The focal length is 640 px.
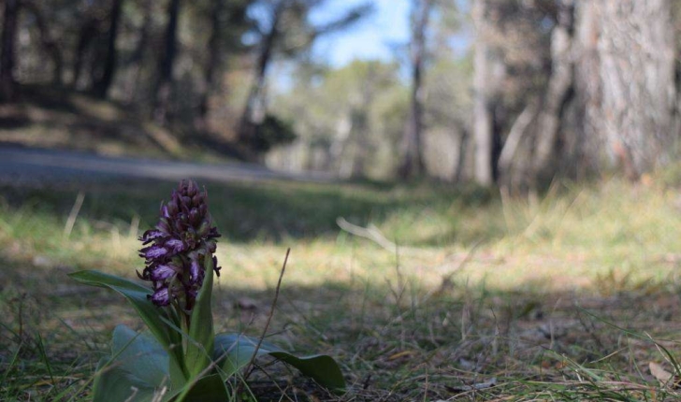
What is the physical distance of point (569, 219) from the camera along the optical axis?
433 cm

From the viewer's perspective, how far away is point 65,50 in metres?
28.6

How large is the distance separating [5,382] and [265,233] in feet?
12.6

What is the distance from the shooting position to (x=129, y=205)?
5.29 m

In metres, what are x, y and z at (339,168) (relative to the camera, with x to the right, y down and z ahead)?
(-0.15, -3.36, 66.12)

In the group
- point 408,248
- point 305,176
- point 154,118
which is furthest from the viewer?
point 154,118

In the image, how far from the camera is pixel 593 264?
323cm

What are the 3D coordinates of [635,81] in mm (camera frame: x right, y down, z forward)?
(2413, -975, 5195)

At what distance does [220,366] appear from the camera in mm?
1277

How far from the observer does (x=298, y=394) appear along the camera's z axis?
53.7 inches

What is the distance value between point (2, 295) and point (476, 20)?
16191 mm

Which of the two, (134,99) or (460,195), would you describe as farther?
(134,99)

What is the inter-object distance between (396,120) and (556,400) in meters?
51.8

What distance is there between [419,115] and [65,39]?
17.7 metres

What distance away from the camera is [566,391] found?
1.16m

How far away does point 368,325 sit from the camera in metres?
2.03

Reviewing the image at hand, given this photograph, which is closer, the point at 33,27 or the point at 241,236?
the point at 241,236

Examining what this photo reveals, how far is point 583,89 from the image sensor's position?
563cm

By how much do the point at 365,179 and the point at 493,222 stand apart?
7.10 metres

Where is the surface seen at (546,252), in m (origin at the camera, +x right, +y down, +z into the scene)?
(1.21, 0.30, 3.72)

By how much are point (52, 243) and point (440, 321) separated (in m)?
2.46

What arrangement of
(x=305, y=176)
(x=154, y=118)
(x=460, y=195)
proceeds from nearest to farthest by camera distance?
(x=460, y=195), (x=305, y=176), (x=154, y=118)

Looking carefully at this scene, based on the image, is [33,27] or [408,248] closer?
[408,248]
